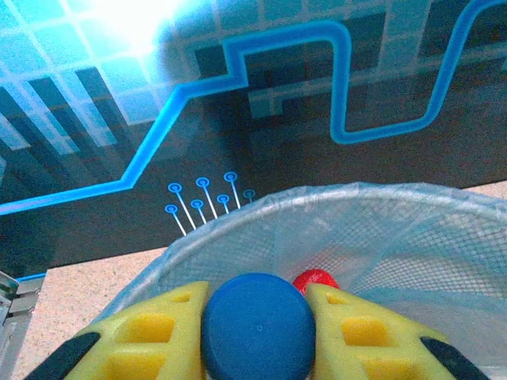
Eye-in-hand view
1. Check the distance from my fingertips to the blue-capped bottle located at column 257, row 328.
0.7 in
